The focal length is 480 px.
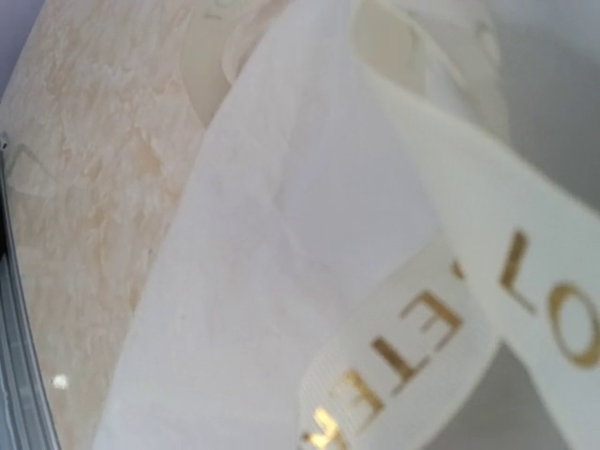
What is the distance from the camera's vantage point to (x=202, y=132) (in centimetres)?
22.3

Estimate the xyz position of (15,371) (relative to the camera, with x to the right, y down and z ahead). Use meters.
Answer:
(-0.226, 0.118, 0.345)

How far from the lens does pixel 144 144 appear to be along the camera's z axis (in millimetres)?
259

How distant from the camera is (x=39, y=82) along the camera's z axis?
45.3 centimetres

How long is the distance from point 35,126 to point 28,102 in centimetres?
6.2

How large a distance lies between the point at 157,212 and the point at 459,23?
0.585ft

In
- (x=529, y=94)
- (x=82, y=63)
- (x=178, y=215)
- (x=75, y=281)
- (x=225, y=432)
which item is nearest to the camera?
(x=529, y=94)

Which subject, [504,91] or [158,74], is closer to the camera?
[504,91]

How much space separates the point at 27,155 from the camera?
0.42 m

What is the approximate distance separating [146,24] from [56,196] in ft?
0.48

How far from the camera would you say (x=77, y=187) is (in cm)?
31.6

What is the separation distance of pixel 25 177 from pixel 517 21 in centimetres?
44.1

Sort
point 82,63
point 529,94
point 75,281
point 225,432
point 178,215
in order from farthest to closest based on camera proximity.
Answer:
1. point 82,63
2. point 75,281
3. point 178,215
4. point 225,432
5. point 529,94

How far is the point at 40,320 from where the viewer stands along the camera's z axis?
1.058 ft

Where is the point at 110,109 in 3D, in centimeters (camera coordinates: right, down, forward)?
(-12.4, -7.8, 30.4)

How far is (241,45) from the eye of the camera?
0.22 metres

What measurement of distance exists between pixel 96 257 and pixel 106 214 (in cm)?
2.7

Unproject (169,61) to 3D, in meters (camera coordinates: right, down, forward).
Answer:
(-0.072, -0.094, 0.262)

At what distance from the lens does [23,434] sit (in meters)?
0.31

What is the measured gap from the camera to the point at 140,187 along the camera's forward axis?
0.25 meters

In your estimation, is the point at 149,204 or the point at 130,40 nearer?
the point at 149,204

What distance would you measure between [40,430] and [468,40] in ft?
1.13

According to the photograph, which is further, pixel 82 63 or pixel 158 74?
pixel 82 63
